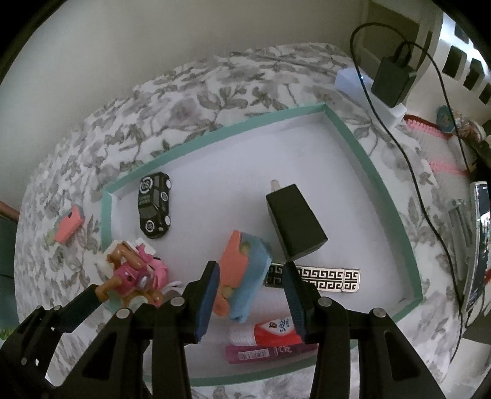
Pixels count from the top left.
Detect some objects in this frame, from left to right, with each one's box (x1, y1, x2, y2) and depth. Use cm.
- pink and brown toy: [96, 242, 168, 307], 12.2 cm
- white tray: [102, 105, 422, 386], 19.4 cm
- black toy car: [138, 172, 172, 239], 17.1 cm
- orange toy piece: [213, 230, 249, 317], 14.8 cm
- pink tube: [225, 343, 318, 364], 13.4 cm
- black power adapter: [266, 184, 328, 261], 12.7 cm
- white power strip: [335, 67, 407, 129], 19.5 cm

